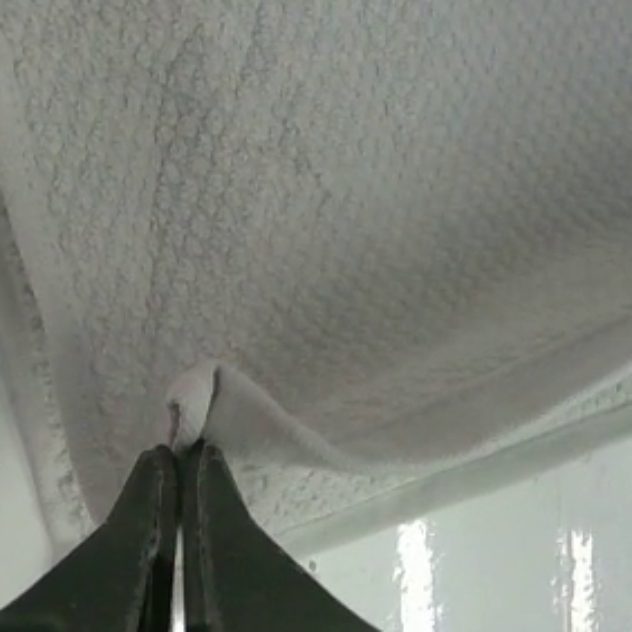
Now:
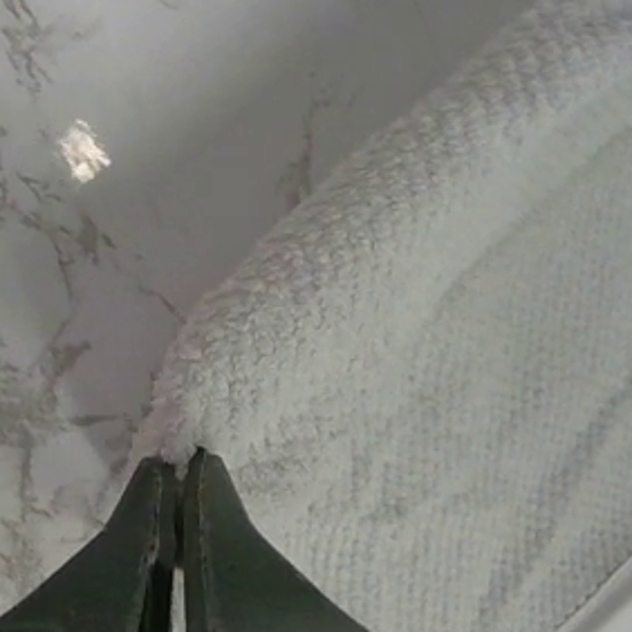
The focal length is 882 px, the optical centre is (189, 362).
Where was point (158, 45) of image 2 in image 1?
out of view
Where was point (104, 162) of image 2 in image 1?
out of view
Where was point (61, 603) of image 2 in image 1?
on the gripper
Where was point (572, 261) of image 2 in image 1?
out of view
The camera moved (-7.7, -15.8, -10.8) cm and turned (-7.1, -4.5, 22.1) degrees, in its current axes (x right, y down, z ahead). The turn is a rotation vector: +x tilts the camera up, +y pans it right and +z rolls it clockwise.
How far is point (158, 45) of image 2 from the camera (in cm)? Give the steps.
Match in image 1: out of view, so can't triangulate
Depth by eye ≈ 20.9 cm
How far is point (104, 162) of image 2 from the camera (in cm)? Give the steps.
Match in image 1: out of view, so can't triangulate
Depth by eye ≈ 21.0 cm
